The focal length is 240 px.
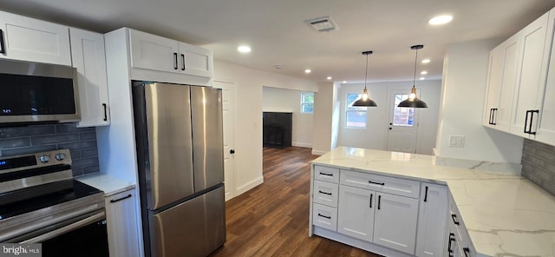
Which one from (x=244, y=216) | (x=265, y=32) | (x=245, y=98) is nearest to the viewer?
(x=265, y=32)

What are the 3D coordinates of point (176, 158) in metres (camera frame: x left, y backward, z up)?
(0.87, -2.03, -0.26)

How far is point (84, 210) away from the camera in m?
1.67

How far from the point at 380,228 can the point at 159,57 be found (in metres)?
2.66

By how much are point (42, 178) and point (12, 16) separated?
1184 millimetres

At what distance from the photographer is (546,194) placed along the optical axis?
1806 millimetres

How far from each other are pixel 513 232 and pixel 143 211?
252cm

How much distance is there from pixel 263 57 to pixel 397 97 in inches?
212

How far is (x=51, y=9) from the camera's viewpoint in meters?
1.62

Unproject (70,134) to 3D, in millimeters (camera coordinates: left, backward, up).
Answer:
(1849, -2107, -50)

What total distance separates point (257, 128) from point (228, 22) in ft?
8.73

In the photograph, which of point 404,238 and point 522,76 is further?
point 404,238

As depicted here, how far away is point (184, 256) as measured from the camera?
7.11 feet

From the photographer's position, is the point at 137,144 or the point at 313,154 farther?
the point at 313,154

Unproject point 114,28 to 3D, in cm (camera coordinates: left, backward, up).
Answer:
(140, -203, 86)

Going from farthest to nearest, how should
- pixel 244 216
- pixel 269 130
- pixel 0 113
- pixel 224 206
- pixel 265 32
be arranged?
pixel 269 130
pixel 244 216
pixel 224 206
pixel 265 32
pixel 0 113

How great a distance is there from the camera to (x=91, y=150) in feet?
7.30

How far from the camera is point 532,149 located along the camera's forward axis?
2.11 m

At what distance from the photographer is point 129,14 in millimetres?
1709

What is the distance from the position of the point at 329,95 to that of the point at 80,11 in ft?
19.4

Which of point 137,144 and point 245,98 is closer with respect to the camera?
point 137,144

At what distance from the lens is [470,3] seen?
4.89 feet

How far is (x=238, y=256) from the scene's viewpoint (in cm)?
246
